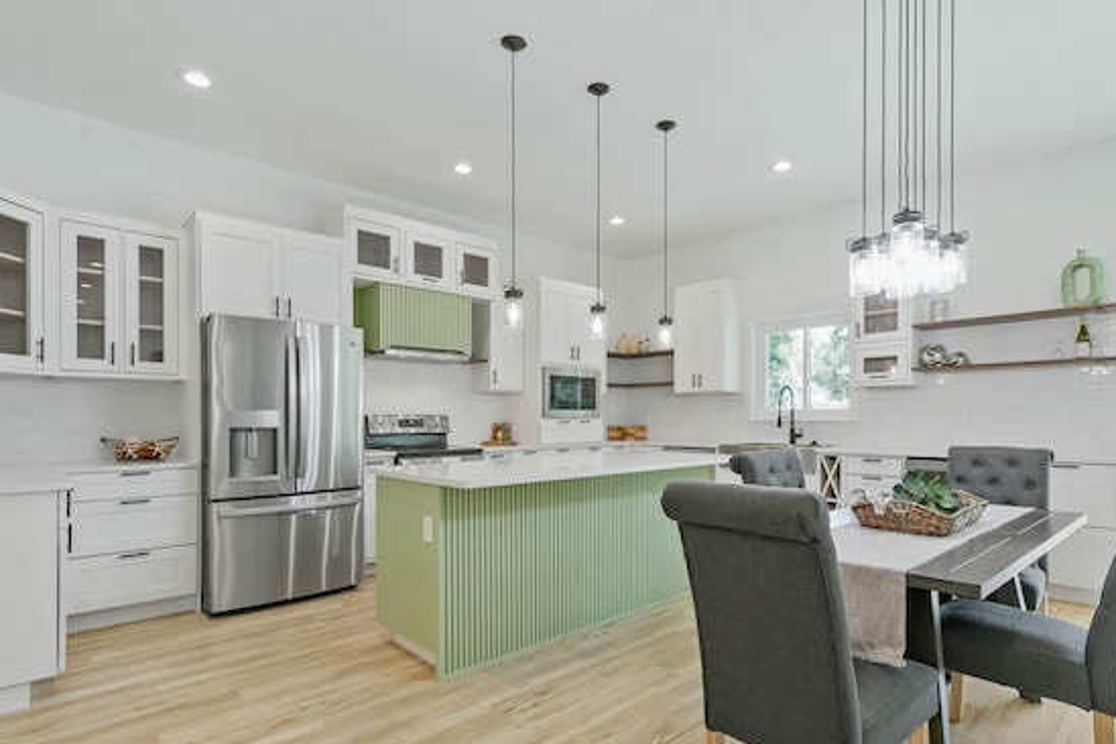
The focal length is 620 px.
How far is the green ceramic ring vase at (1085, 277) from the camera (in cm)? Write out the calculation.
Edges: (1081, 249), (1081, 306)
Physical span ~ 38.9 cm
Apparent span = 306 - 249 = 57 px
Distance = focal length * physical span / apparent span = 620 * 38.9 / 57 = 423.1 cm
